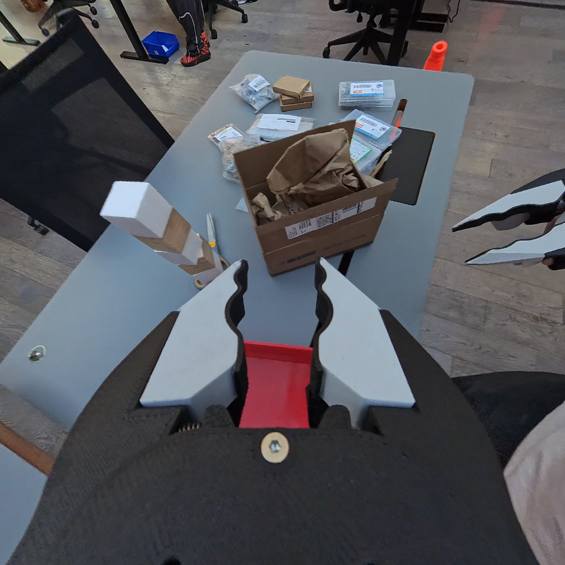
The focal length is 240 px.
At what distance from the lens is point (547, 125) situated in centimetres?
157.0

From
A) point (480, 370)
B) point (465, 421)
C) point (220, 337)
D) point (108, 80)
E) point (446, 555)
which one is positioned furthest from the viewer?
point (480, 370)

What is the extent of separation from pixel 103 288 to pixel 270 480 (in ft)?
2.09

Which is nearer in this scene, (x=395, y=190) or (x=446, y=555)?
(x=446, y=555)

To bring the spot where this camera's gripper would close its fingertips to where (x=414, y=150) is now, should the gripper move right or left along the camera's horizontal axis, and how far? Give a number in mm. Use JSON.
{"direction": "right", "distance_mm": 338}

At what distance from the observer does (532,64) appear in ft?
5.95

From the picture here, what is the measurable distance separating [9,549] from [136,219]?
43.1 cm

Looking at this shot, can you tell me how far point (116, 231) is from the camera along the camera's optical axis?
597mm

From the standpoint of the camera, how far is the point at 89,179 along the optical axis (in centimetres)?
64.5

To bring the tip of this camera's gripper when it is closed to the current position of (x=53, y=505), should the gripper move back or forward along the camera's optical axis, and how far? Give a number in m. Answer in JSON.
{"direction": "back", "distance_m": 0.107}

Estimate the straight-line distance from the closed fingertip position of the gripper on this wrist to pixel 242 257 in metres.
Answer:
0.39

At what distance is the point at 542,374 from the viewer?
0.36 meters

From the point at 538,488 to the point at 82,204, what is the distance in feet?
3.27

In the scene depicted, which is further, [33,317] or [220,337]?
[33,317]

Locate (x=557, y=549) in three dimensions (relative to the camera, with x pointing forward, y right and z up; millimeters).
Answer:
(204, 237, -230)

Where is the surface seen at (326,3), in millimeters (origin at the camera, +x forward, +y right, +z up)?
(2496, 460, 2936)

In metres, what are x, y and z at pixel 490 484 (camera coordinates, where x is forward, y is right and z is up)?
(0.048, 0.042, -0.041)

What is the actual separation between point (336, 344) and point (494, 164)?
208.4cm

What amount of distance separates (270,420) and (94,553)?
413mm

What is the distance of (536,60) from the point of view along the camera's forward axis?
1.83 m

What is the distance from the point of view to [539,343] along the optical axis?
1085 millimetres

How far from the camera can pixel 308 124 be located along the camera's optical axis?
648mm

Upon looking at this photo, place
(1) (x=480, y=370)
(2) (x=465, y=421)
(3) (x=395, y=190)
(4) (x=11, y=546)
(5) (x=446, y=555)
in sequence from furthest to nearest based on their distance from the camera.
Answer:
(1) (x=480, y=370)
(3) (x=395, y=190)
(4) (x=11, y=546)
(2) (x=465, y=421)
(5) (x=446, y=555)

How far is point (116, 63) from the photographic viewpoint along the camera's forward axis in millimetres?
2440

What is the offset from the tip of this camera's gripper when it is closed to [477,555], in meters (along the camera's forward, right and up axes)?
(-0.115, 0.031, -0.057)

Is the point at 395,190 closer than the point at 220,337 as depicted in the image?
No

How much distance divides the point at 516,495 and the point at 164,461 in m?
0.40
